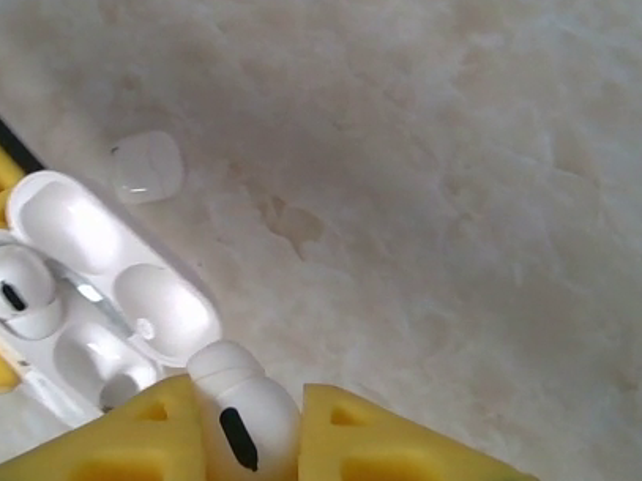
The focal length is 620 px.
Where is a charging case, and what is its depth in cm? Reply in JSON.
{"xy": [136, 316], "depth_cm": 14.8}
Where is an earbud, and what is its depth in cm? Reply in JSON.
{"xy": [248, 413], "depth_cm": 7.8}
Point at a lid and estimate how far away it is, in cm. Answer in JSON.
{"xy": [52, 210], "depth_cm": 14.4}
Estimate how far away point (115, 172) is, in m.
0.400
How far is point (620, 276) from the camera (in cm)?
39.0
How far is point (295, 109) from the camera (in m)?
0.425
